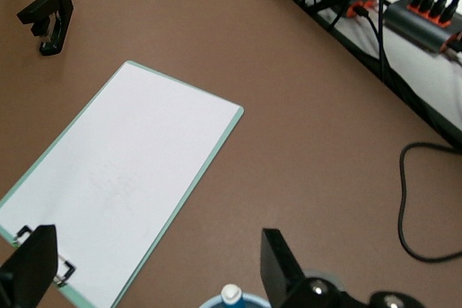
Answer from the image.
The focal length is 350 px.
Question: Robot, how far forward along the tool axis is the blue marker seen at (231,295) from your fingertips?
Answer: 0.074m more.

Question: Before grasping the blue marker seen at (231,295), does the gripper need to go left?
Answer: No.

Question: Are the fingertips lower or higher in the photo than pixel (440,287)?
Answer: In the photo, the fingertips appear higher than pixel (440,287).

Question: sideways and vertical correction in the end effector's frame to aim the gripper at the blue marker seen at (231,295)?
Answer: The gripper should go 0.045m right and 0.083m down.

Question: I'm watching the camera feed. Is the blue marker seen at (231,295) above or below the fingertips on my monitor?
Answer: In the frame, the blue marker seen at (231,295) is below the fingertips.

